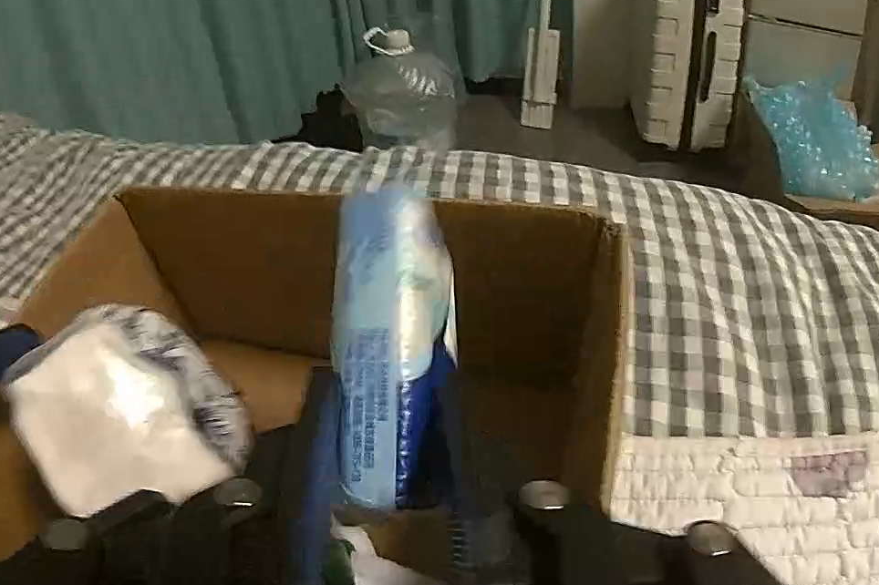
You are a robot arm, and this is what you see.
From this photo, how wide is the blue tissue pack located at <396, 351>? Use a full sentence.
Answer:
To grasp the blue tissue pack located at <396, 351>, the gripper must open about 2.8 centimetres.
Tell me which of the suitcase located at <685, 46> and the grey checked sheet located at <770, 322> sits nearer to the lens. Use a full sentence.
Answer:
From the camera's viewpoint, the closer of the suitcase located at <685, 46> and the grey checked sheet located at <770, 322> is the grey checked sheet.
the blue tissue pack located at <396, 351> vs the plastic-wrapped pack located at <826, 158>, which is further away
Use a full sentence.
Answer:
Measured from the camera, the farther of the blue tissue pack located at <396, 351> and the plastic-wrapped pack located at <826, 158> is the plastic-wrapped pack.
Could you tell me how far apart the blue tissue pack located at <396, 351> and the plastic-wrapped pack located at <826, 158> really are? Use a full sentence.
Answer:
The direct distance between the blue tissue pack located at <396, 351> and the plastic-wrapped pack located at <826, 158> works out to 132.0 centimetres.
